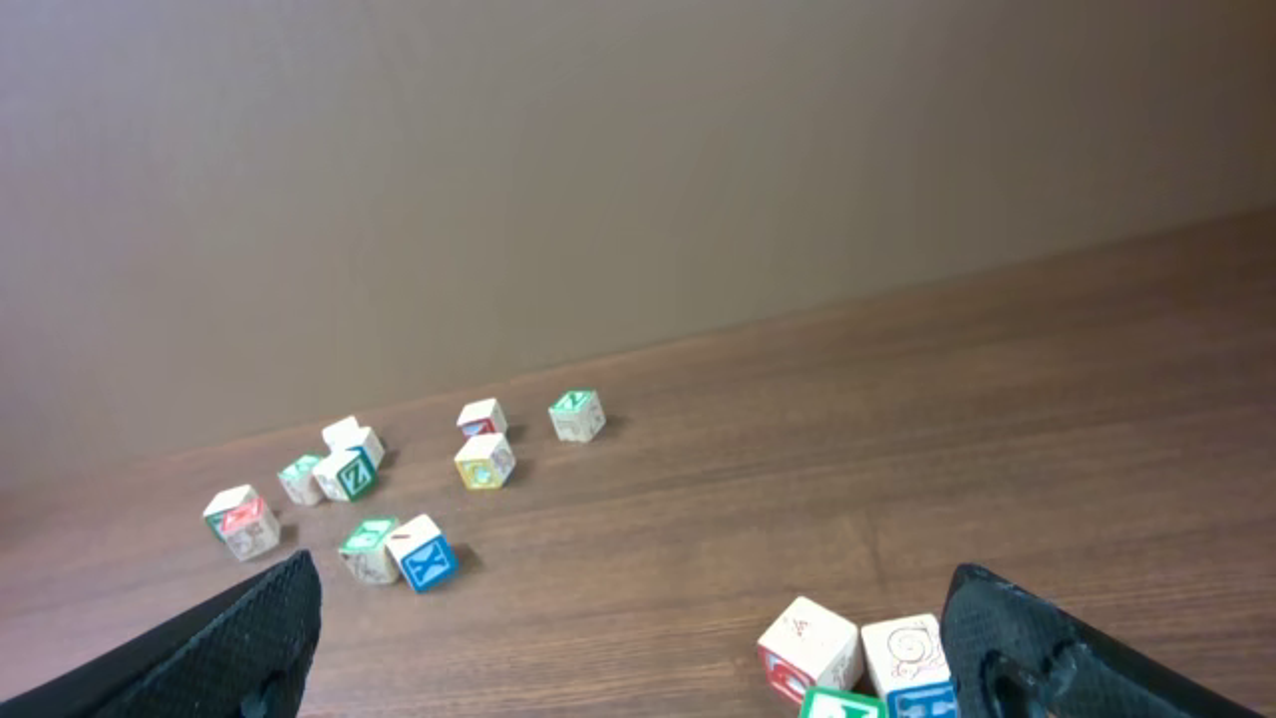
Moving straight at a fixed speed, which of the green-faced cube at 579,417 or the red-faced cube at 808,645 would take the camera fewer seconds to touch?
the red-faced cube
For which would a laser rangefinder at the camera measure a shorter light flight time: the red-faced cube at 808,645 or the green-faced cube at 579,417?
the red-faced cube
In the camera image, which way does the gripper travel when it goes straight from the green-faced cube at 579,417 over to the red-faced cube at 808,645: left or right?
right
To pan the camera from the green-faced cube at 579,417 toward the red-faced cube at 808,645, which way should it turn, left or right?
right
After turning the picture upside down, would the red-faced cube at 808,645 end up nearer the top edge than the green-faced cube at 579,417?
yes
